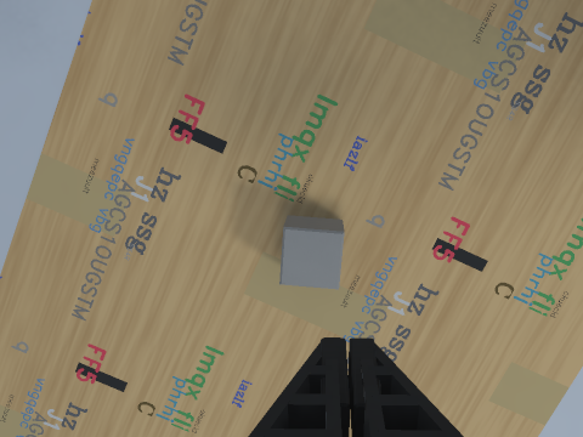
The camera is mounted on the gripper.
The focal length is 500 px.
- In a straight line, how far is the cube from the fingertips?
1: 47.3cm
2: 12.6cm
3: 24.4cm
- 2
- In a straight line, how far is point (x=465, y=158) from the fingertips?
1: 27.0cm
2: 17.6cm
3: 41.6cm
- 2
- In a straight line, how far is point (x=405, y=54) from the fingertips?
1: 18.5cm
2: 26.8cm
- 1
